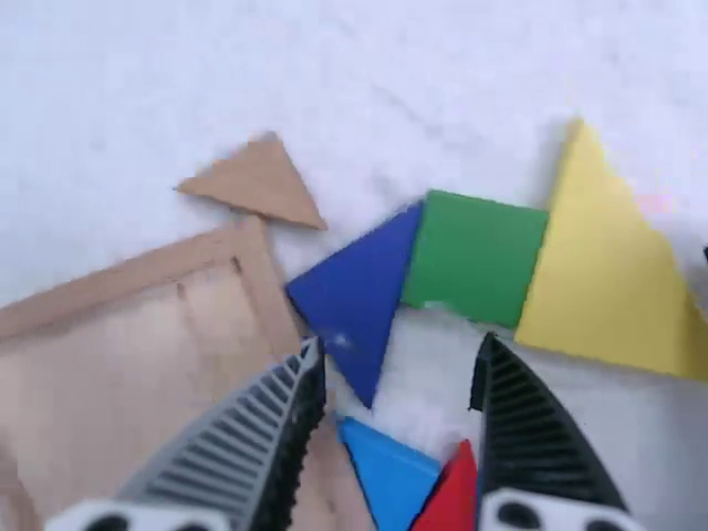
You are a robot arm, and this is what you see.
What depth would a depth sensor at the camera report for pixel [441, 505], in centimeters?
16.5 centimeters
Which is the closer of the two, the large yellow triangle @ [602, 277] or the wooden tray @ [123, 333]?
the large yellow triangle
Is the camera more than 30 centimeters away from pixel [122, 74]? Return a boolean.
false
